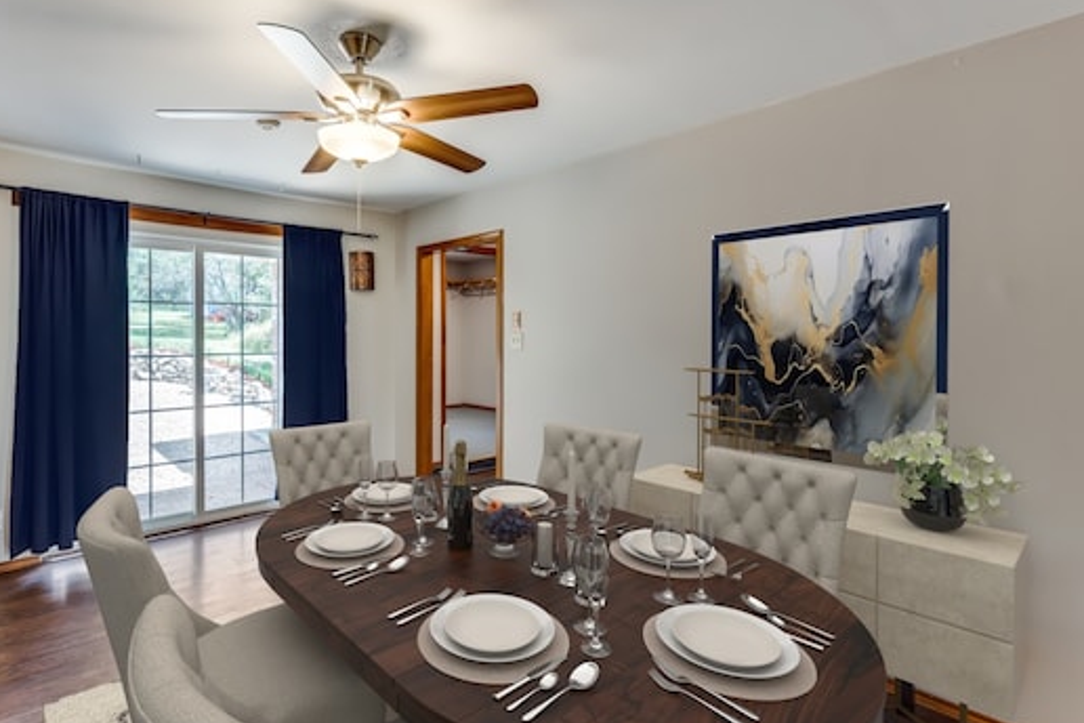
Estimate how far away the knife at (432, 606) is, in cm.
130.5
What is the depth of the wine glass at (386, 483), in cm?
211.1
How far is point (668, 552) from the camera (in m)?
1.40
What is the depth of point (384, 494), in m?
2.12
